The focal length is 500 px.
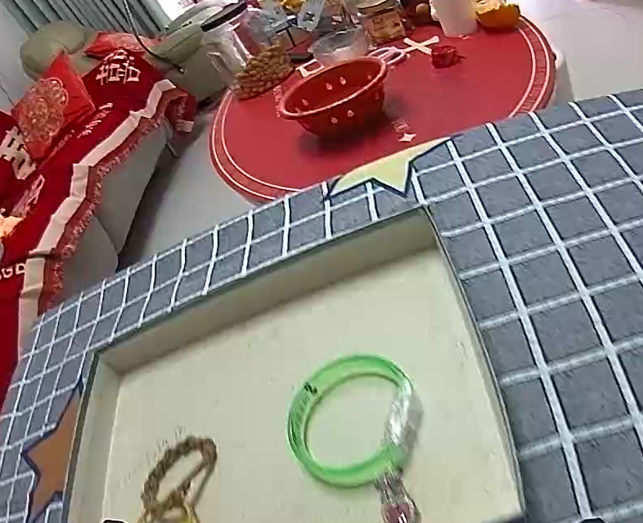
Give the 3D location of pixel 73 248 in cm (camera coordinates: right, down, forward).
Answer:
(-66.8, -6.6, 125.2)

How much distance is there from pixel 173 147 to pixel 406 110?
1826 millimetres

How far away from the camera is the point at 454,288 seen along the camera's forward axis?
12.10 inches

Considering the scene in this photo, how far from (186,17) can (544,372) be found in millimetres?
3013

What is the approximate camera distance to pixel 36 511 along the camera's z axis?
13.62 inches

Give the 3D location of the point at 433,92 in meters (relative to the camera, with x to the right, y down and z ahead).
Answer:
(0.171, -0.279, 0.766)

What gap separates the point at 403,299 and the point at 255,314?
115 millimetres

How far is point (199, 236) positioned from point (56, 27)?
2655mm

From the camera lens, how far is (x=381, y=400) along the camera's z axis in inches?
10.71

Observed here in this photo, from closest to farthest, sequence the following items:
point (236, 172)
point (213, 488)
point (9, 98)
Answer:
point (213, 488) → point (236, 172) → point (9, 98)

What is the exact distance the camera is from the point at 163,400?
13.99 inches

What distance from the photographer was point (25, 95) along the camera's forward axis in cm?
195.5

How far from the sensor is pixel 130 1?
2816 millimetres

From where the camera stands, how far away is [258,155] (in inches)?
34.15

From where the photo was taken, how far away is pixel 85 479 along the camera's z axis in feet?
1.028

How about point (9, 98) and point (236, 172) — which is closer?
point (236, 172)

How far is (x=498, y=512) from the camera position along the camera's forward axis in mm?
201

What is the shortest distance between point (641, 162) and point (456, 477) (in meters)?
0.270

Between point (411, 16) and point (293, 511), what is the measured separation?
1056 millimetres

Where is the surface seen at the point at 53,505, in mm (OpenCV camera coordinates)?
(-229, 188, 340)

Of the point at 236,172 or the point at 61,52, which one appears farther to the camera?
the point at 61,52

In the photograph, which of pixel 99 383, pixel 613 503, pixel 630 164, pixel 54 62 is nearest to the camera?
pixel 613 503

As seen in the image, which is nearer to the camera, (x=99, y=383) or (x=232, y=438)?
(x=232, y=438)
